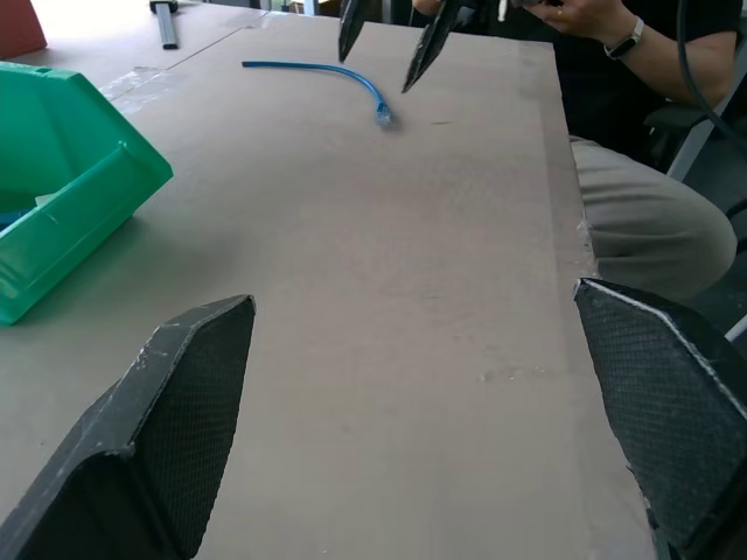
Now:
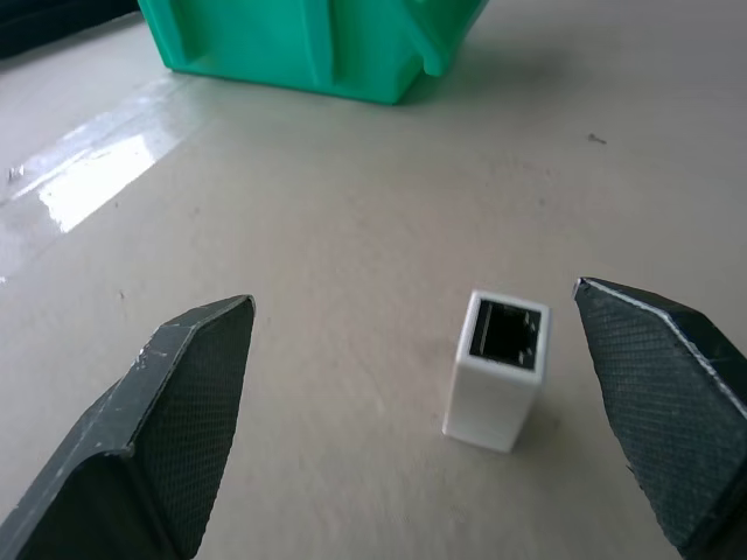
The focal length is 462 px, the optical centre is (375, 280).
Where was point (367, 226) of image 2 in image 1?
out of view
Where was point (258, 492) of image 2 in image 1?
out of view
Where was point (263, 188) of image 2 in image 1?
out of view
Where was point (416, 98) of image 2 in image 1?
[41, 306]
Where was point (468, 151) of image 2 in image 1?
[55, 386]
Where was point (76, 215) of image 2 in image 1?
out of view
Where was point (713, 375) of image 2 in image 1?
on the gripper
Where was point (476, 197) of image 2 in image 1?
[24, 461]
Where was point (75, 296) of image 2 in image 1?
out of view
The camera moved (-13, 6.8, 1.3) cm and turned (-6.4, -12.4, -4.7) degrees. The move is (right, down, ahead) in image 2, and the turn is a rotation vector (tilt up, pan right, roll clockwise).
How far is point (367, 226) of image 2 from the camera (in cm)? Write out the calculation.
In image 1: out of view, so can't triangulate
Depth: about 17.0 cm
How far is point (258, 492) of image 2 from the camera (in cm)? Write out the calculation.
In image 1: out of view, so can't triangulate
Depth: about 10.8 cm
